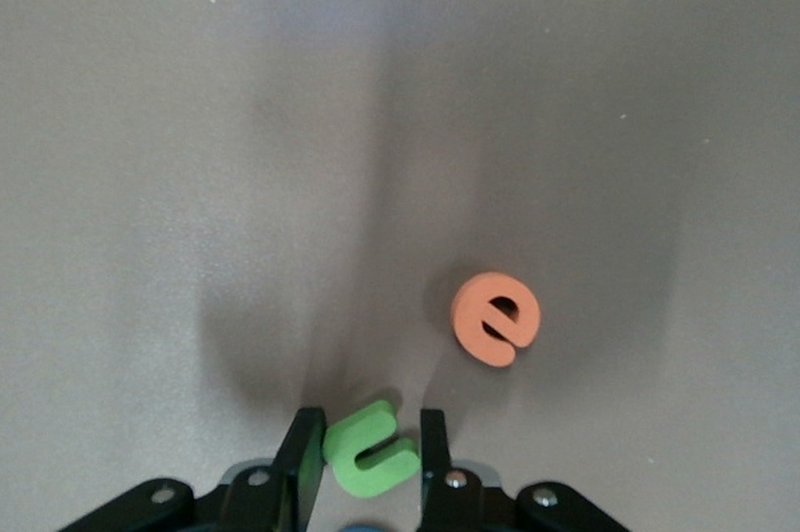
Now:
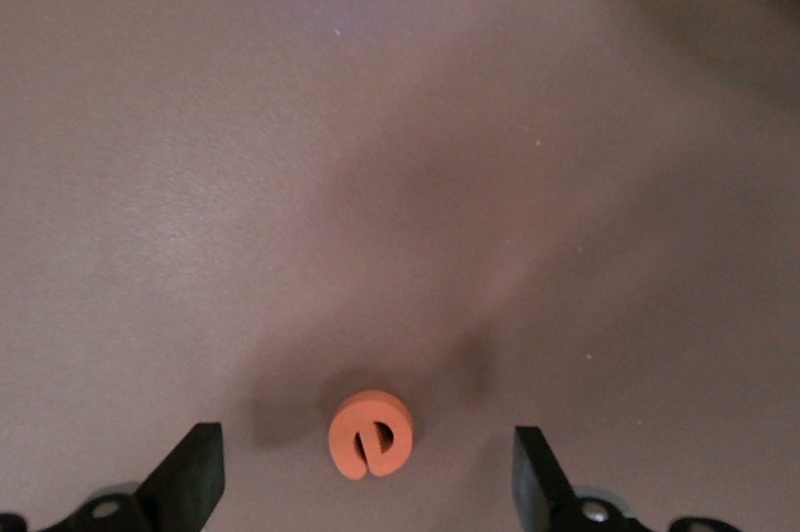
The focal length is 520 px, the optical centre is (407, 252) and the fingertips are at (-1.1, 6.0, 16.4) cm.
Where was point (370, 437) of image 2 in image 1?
[495, 316]
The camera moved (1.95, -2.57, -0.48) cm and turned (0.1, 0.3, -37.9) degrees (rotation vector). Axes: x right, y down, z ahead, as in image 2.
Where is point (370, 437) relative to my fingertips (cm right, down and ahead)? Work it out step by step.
Match in image 1: (495, 316)
Lens distortion: small
Without the rotation = (495, 316) rotated by (-0.1, -0.3, 37.9) degrees = (434, 357)
Parallax in y = 357 − 437 = -80 px
Pixels from centre = 357 − 252 = 105 px
Depth = (focal length × move down − pixels from centre × move ahead) / parallax = (520 × (-2.57) − 105 × (-0.48)) / (-80) = (-1336.4 − (-50.4)) / (-80) = -1286 / (-80) = 16.1 cm
Right of the camera = (x − centre x) × depth / focal length = (370 − 407) × 16.1 / 520 = -1.1 cm
Down from the camera = (y − centre y) × depth / focal length = (437 − 252) × 16.1 / 520 = 5.7 cm
From the fingertips = (right, down, depth) − fingertips = (-1.1, 5.7, 16.1) − (-1.1, 6.0, 16.4) = (0.0, -0.3, -0.3) cm
Is that point where the fingertips would close? yes
